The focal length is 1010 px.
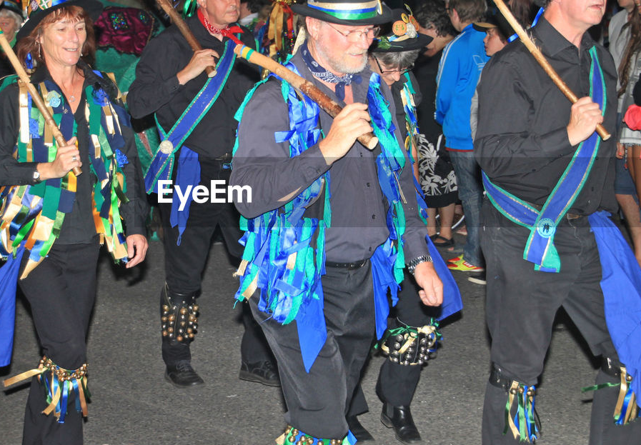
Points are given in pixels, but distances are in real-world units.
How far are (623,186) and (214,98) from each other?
135 inches

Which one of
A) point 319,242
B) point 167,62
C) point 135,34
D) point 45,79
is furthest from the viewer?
point 135,34

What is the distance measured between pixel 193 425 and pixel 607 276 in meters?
2.39

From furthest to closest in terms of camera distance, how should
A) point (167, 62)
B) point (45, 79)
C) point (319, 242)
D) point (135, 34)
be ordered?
1. point (135, 34)
2. point (167, 62)
3. point (45, 79)
4. point (319, 242)

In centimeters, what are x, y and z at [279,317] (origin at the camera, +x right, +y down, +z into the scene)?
(-15, 34, 363)

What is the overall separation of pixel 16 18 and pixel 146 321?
2877 millimetres

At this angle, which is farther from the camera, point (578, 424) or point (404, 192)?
point (578, 424)

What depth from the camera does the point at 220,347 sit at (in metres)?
6.54

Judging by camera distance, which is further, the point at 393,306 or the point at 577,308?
the point at 393,306

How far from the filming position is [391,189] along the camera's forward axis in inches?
154

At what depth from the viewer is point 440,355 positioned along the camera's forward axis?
20.7ft

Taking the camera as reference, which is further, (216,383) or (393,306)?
(216,383)

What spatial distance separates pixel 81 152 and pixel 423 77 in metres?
4.55

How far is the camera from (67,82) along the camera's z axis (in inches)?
182

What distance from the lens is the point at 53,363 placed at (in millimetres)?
4496

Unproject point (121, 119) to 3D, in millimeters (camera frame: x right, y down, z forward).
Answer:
(-953, -492, 4767)

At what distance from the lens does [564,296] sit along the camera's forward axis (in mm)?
4029

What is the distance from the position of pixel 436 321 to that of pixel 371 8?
6.36 ft

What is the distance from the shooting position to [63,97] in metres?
4.55

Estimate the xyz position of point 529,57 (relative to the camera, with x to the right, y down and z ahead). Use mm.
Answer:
(813, -644, 3954)

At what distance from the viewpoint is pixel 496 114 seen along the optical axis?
13.0ft

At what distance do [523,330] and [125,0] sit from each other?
28.6 feet

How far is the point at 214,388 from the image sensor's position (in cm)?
587
